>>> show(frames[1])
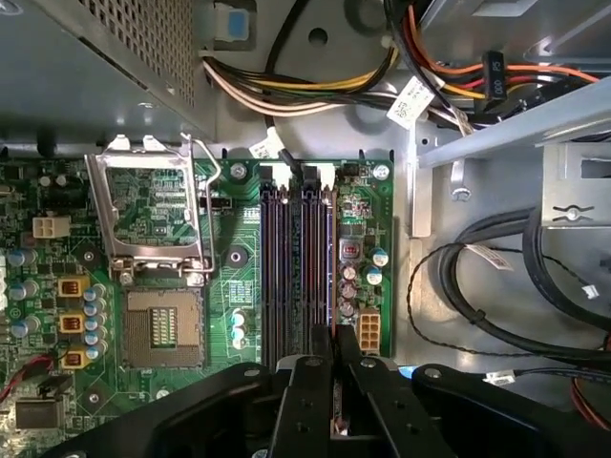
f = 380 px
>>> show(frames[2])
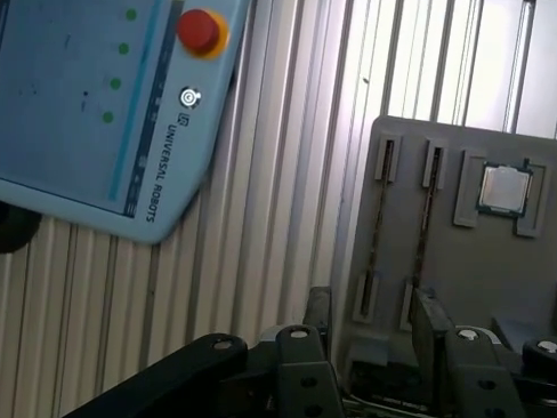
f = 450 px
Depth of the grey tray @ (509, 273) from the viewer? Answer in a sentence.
Looking through the camera, the grey tray @ (509, 273) is about 346 mm away.

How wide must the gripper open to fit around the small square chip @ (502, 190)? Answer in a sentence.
To fit around the small square chip @ (502, 190), the fingers should spread 33 mm.

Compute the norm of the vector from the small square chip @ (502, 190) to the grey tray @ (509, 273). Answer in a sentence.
The grey tray @ (509, 273) lies at a distance from the small square chip @ (502, 190) of about 66 mm.

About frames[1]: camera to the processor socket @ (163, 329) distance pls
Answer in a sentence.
In camera coordinates, the processor socket @ (163, 329) has a depth of 193 mm.

